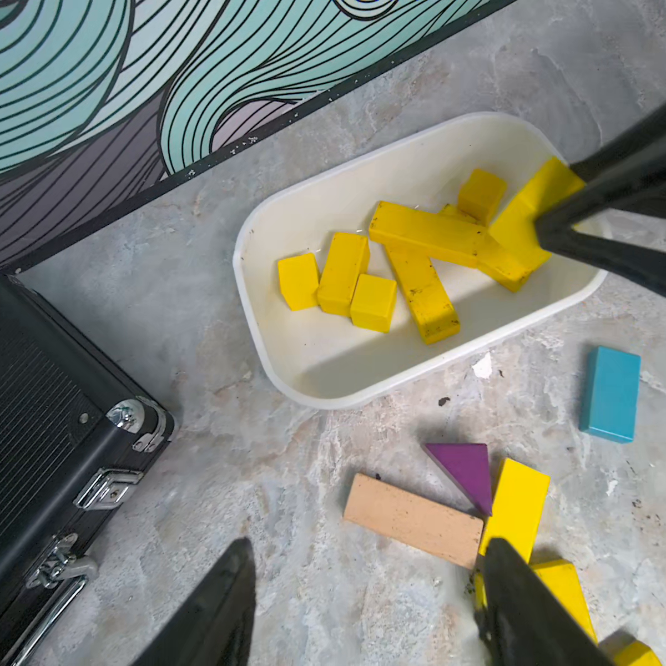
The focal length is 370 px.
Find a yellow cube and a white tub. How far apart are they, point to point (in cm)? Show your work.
Yellow cube: pixel (376, 289), depth ≈ 28.4 cm
White tub: pixel (332, 364), depth ≈ 30.1 cm
Offset across the image ≈ 6.4 cm
Depth offset = 30.1 − 28.4 = 1.7 cm
Straight-line distance = √(offset across the image² + depth offset²) = √(6.4² + 1.7²) = 6.6 cm
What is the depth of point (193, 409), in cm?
30.4
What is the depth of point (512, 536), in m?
0.239
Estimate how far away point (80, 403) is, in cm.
24.3
